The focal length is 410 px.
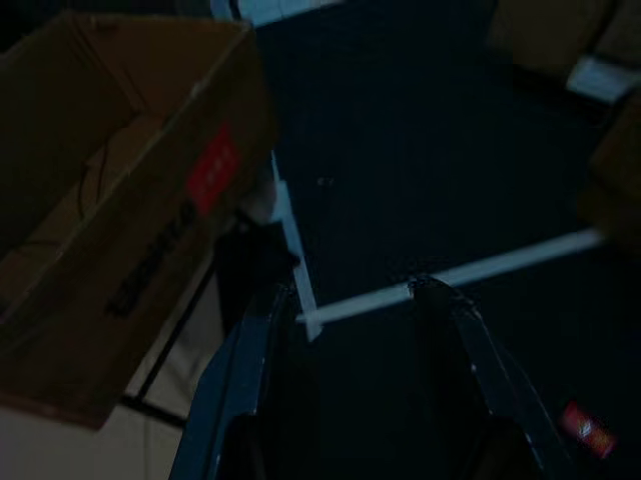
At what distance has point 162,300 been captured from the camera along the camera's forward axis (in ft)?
1.476

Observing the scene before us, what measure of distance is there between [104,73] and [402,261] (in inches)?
24.95

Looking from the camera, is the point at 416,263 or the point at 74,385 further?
the point at 416,263

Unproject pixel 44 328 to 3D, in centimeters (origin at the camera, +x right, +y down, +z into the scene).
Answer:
(-22.4, 7.1, 32.6)

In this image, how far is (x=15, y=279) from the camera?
553 millimetres

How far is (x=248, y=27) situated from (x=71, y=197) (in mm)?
381

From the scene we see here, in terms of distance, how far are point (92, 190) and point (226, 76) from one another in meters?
0.315

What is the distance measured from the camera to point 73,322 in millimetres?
349

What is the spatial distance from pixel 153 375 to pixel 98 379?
0.958ft

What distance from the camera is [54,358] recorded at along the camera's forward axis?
0.338 metres

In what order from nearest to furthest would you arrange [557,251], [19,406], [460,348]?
1. [460,348]
2. [19,406]
3. [557,251]

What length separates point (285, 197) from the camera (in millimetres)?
1024

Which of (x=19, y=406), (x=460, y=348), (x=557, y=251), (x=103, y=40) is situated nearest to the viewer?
(x=460, y=348)

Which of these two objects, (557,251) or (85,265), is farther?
(557,251)

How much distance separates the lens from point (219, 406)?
0.066 meters

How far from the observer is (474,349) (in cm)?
7.5

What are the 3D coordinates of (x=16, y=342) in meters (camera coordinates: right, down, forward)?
(-0.232, 0.078, 0.307)

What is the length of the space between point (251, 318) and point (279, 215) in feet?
3.015

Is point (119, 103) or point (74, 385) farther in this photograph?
point (119, 103)

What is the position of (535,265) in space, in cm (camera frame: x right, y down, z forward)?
(41.9, 5.2, 81.8)

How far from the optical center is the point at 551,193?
902 millimetres

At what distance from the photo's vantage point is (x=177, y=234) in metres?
0.450

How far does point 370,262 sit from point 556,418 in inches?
16.68
